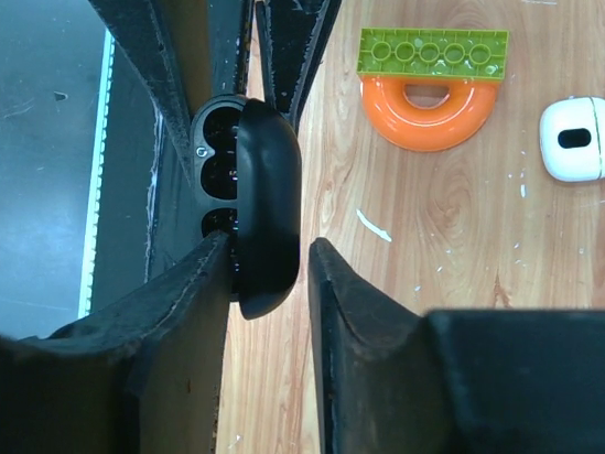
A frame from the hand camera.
- left or right to line up w/ the white charging case at [579, 126]?
- Right.
- camera to the white charging case at [579, 126] distance pls
Give it in inches.
- 11.7 inches.
- Before grasping the green brick at [410, 52], should you move the gripper right? (Y/N)
- Y.
